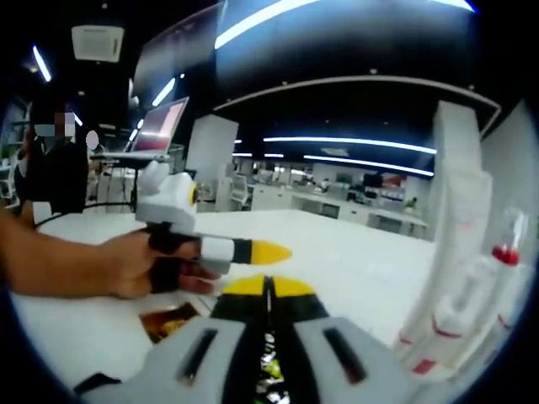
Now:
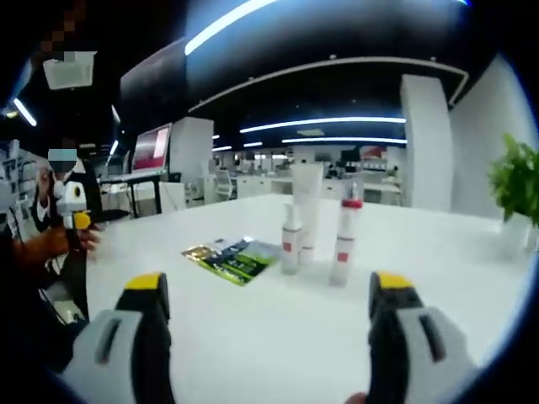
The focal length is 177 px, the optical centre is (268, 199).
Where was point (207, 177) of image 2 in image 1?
[223, 179]
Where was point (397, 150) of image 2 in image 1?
[418, 181]
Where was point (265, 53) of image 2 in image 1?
[303, 58]
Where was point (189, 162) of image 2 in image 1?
[206, 162]
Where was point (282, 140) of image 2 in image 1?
[304, 156]
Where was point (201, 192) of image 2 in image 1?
[214, 194]
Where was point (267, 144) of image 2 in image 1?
[288, 157]
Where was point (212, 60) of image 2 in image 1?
[247, 57]
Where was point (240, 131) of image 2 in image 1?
[264, 140]
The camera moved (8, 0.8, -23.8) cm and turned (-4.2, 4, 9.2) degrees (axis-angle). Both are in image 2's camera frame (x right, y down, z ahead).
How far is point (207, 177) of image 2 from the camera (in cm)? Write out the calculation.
In image 1: (223, 179)
Lens distortion: small
Without the rotation = (223, 179) rotated by (4.2, -4, -9.2) degrees = (205, 174)
Parallax in y = 174 - 177 = -3 px, too small to triangulate
Depth ≈ 391.3 cm
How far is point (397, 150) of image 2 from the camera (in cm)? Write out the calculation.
In image 1: (418, 181)
Lens distortion: too large to triangulate
Depth ≈ 393.2 cm
